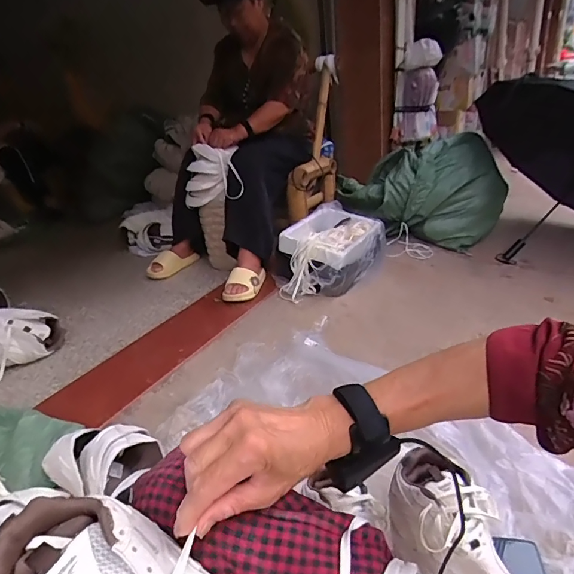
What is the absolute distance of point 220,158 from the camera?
4.573 feet

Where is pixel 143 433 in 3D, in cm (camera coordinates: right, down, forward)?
(-27.7, 28.3, 80.7)

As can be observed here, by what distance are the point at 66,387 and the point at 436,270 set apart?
125.0 centimetres

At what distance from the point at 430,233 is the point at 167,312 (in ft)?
3.50

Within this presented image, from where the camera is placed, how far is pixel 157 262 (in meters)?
1.58

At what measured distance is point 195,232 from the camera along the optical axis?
61.50 inches

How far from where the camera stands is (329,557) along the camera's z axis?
0.33 metres

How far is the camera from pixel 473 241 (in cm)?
170.1

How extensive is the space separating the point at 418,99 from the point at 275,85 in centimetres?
77.7

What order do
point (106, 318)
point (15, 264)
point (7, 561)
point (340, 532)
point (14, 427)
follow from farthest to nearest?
1. point (15, 264)
2. point (106, 318)
3. point (14, 427)
4. point (340, 532)
5. point (7, 561)

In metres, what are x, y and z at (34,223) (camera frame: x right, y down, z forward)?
(-1.429, -0.361, 2.373)

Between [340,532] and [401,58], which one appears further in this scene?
[401,58]

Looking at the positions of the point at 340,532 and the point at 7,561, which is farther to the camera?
the point at 340,532

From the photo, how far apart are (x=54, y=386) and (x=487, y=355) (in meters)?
1.06

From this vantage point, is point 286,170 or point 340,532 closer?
point 340,532

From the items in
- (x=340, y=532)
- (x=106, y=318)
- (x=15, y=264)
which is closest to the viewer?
(x=340, y=532)

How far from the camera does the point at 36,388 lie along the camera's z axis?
1.06 m

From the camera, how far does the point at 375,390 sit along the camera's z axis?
1.234 feet

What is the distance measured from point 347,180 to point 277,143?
44.8 centimetres

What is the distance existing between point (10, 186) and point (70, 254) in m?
0.67

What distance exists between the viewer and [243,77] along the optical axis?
1490mm

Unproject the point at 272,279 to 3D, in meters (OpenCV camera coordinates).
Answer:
(-0.049, -0.026, 1.448)

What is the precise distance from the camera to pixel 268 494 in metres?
0.32
